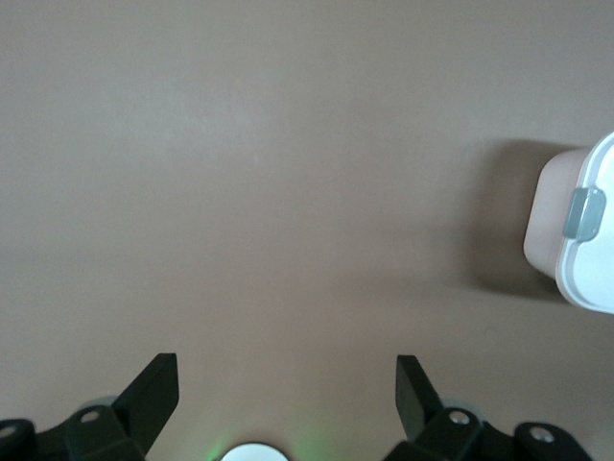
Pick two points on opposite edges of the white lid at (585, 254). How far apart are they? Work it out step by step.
Real size ≈ 19.1 cm
Edges: (585, 159), (585, 307)
Apparent size = 307 - 159 = 148 px
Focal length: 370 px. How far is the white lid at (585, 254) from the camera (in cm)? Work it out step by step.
Depth = focal length × real size / apparent size = 370 × 19.1 / 148 = 47.8 cm
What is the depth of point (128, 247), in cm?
63.2
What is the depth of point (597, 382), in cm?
66.9
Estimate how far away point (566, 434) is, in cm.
9.7
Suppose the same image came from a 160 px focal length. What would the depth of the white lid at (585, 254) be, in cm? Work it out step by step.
Depth = focal length × real size / apparent size = 160 × 19.1 / 148 = 20.6 cm
